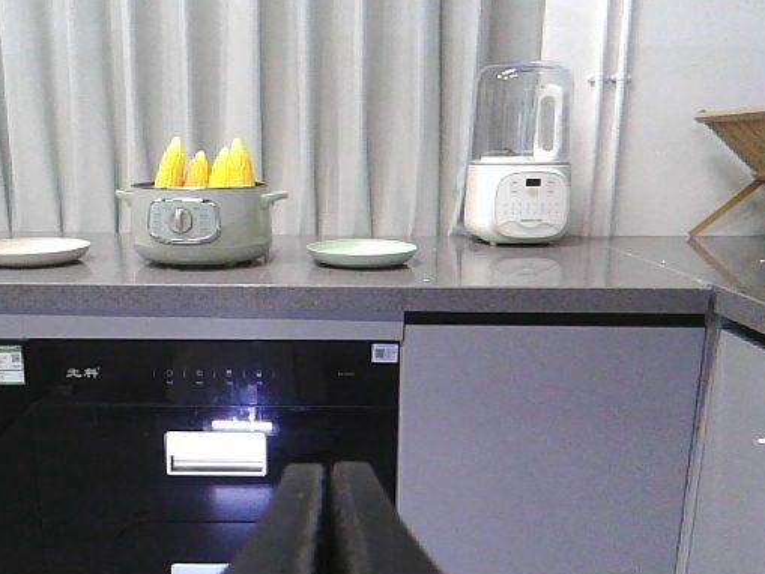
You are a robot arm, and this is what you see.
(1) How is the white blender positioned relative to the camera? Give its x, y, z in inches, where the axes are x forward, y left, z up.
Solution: (58.5, -14.8, 12.9)
